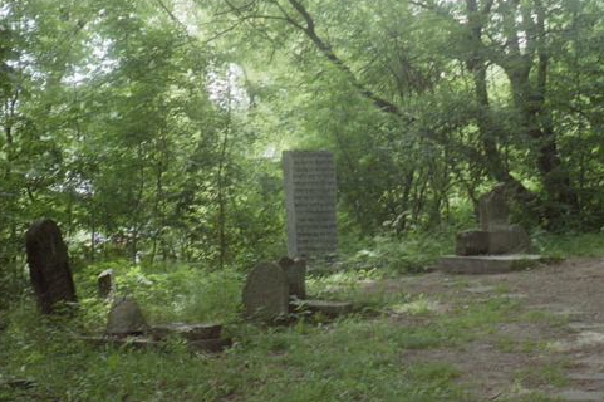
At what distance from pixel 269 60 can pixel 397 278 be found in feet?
27.0

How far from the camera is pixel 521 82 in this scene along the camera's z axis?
14.7 meters

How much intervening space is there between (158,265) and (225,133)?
2.91 metres

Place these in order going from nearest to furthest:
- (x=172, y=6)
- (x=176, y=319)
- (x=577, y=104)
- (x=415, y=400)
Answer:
(x=415, y=400) < (x=176, y=319) < (x=577, y=104) < (x=172, y=6)

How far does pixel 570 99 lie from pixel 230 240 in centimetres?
688

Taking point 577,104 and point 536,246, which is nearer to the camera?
point 536,246

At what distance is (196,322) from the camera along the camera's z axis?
7.33 m

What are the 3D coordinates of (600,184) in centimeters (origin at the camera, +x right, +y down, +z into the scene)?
(582, -33, 1536)

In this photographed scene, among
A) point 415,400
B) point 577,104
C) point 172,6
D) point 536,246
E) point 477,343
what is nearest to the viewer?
point 415,400

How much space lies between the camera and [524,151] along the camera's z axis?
47.8ft

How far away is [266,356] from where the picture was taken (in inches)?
251

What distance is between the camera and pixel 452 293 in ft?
29.7

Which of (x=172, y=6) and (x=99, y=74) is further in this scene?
(x=172, y=6)

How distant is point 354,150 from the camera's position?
15.3 metres

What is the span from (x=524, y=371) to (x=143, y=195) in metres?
9.97

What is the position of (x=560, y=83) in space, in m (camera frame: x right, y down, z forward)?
(4.88, -2.21, 14.86)

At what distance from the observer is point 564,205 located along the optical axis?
48.3ft

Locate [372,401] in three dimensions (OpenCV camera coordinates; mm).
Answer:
(430, 1223, 4904)

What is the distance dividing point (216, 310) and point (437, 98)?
24.6 feet

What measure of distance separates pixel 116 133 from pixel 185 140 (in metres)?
1.26

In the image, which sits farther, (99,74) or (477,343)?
(99,74)

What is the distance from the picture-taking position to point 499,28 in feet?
48.4

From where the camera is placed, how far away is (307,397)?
5.00m
